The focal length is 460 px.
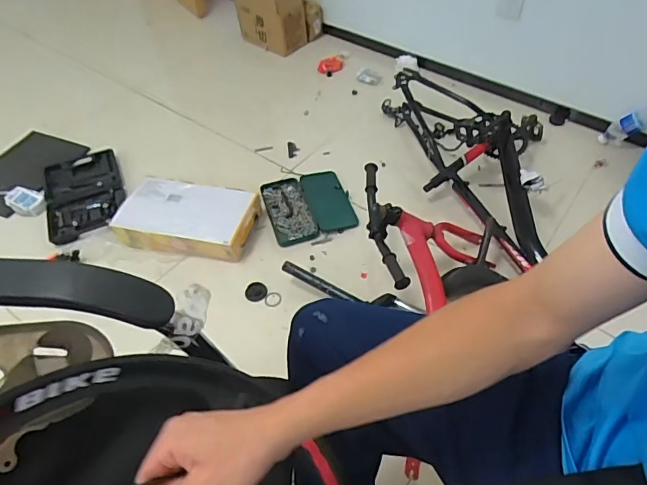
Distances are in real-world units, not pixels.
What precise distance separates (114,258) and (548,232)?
1.245 metres

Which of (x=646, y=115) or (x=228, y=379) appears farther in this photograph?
(x=646, y=115)

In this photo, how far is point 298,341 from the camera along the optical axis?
1.902 ft

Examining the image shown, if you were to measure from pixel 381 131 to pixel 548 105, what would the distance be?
63.6cm

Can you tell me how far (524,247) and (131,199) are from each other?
1.093m

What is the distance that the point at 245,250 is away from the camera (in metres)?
1.306

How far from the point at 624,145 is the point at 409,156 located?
0.725 m

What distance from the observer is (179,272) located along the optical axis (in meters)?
1.200

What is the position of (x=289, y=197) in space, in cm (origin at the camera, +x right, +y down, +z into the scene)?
(-10.0, -13.8, 142.1)

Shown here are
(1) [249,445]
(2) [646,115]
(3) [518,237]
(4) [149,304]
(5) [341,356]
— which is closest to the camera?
(1) [249,445]

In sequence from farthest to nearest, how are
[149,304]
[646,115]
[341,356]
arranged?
[646,115], [341,356], [149,304]

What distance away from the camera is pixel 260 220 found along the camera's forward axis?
136.6 cm

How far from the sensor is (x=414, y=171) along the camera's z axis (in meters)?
1.586

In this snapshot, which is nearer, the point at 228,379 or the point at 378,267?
the point at 228,379

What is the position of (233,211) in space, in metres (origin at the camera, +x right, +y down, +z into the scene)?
(-0.252, -0.089, 1.350)

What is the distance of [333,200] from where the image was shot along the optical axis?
4.581 ft

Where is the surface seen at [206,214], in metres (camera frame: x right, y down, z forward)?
(-0.328, -0.082, 1.347)

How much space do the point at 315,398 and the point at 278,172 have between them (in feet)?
4.026

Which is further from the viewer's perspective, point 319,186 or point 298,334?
point 319,186

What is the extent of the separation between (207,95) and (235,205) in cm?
54.2

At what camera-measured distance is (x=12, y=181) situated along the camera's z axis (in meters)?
1.479

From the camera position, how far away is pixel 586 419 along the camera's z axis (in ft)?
1.400

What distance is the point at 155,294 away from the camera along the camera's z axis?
0.479 metres
